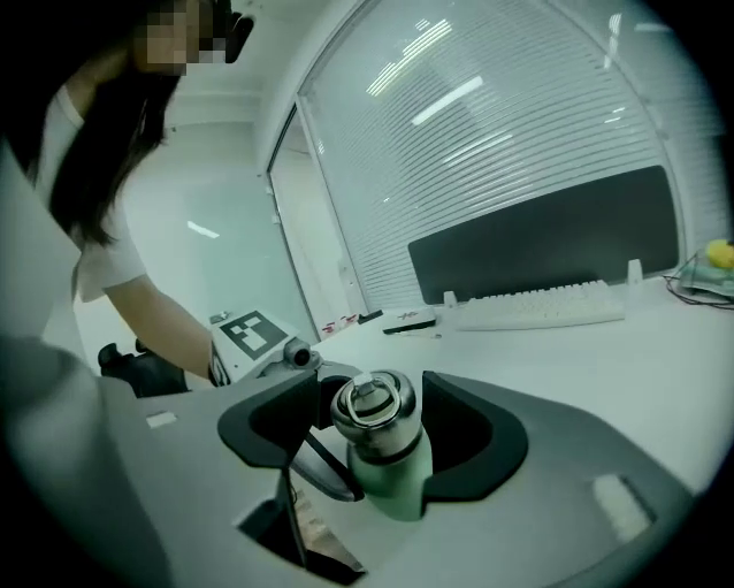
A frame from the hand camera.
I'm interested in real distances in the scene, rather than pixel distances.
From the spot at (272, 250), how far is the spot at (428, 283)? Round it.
Approximately 144 cm.
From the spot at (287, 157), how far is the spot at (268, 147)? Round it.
Approximately 71 cm.
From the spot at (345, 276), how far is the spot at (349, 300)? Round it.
Approximately 30 cm.
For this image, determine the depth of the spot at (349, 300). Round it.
It's roughly 210 cm from the lens.
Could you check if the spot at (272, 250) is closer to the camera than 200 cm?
yes
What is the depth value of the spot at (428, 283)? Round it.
The camera is 57 cm from the spot at (428, 283).
